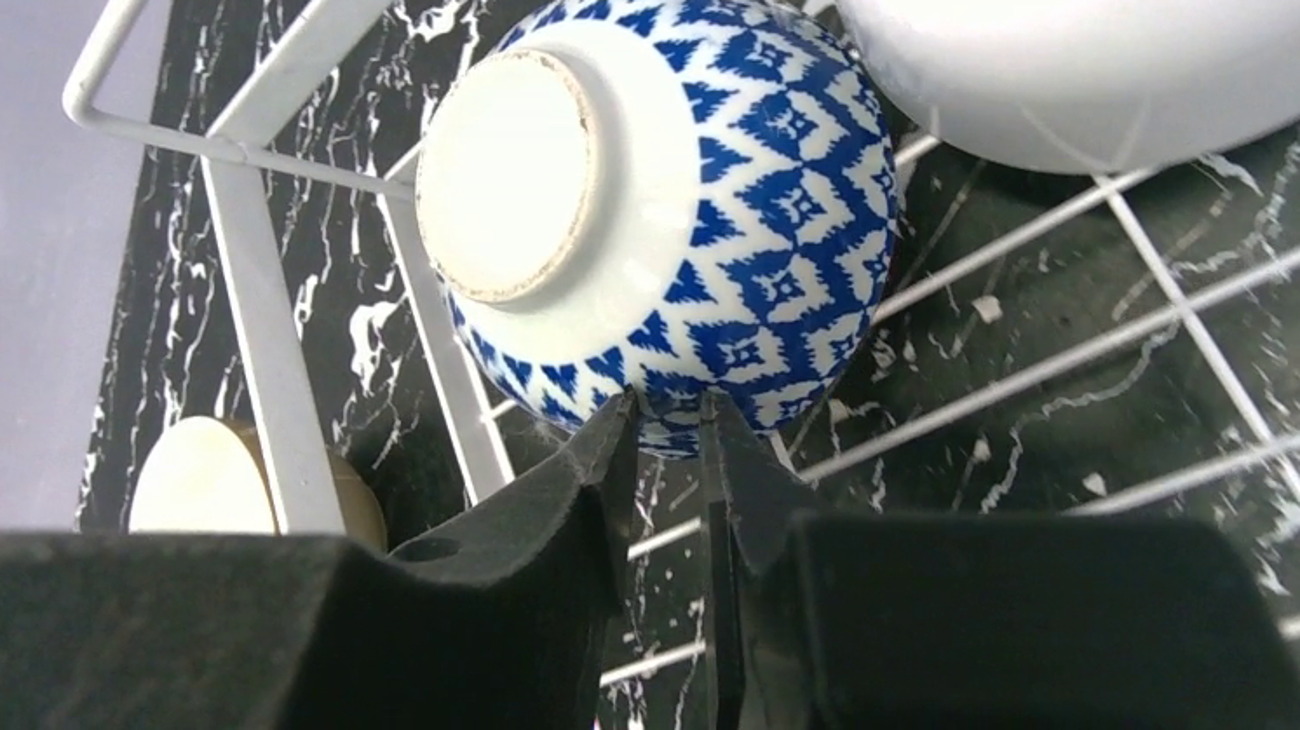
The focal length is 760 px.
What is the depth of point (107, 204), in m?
0.471
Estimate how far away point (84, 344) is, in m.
0.488
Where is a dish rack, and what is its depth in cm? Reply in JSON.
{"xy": [270, 347], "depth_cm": 18.0}
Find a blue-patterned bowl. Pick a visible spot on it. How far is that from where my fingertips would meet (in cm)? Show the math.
Where the fingertips would meet: at (663, 409), depth ≈ 14.9 cm
Blue-patterned bowl: at (731, 208), depth ≈ 13.0 cm
Forward = object depth − fingertip depth = 13.0 − 14.9 = -1.9 cm
Right of the fingertips ≈ 1.3 cm
Down from the fingertips ≈ -3.7 cm
Total distance = √(forward² + right² + down²) = √((-1.9)² + 1.3² + (-3.7)²) = 4.4 cm
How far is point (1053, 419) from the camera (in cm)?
18.2
